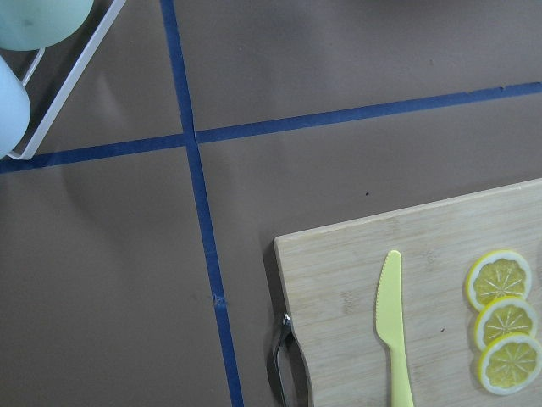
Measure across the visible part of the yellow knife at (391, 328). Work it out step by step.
Real span ≈ 2.2 cm
Opposite edges: (377, 330), (402, 328)
Apparent span = √((402 - 377)² + (330 - 328)²) = 25 px
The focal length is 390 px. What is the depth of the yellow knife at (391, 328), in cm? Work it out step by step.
Distance = focal length · real span / apparent span = 390 · 2.2 / 25 = 34.3 cm
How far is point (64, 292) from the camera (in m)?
0.311
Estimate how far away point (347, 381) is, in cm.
33.0
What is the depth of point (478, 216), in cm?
32.9
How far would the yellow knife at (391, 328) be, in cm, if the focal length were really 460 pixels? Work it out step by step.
Distance = focal length · real span / apparent span = 460 · 2.2 / 25 = 40.5 cm
